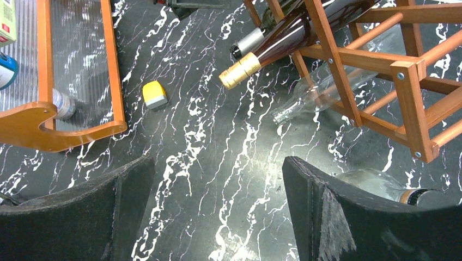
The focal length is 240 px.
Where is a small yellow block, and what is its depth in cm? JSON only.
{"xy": [154, 96], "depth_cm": 49.8}
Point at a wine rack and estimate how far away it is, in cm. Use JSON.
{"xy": [401, 69], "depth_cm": 22.1}
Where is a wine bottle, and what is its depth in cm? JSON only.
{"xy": [244, 43], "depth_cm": 45.3}
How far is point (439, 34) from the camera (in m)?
0.451
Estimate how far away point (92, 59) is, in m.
0.575
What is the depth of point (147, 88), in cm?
50.6
